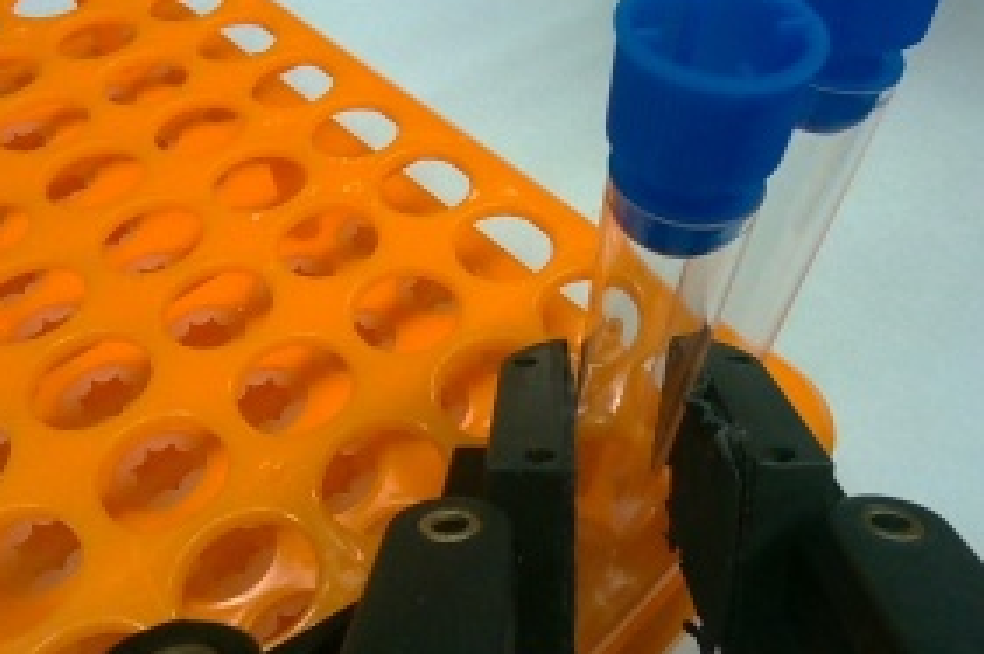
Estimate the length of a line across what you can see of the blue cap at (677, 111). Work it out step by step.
Real size ≈ 1.2 cm
Opposite edges: (611, 105), (793, 123)
Size in pixels = √((793 - 611)² + (123 - 105)²) = 183 px
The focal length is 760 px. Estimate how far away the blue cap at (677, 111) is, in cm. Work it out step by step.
Depth = focal length × real size / size in pixels = 760 × 1.2 / 183 = 5.0 cm
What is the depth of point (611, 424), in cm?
8.5
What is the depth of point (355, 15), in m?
0.268
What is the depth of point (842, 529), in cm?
7.1
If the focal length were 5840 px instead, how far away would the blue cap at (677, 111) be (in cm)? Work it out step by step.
Depth = focal length × real size / size in pixels = 5840 × 1.2 / 183 = 38.3 cm
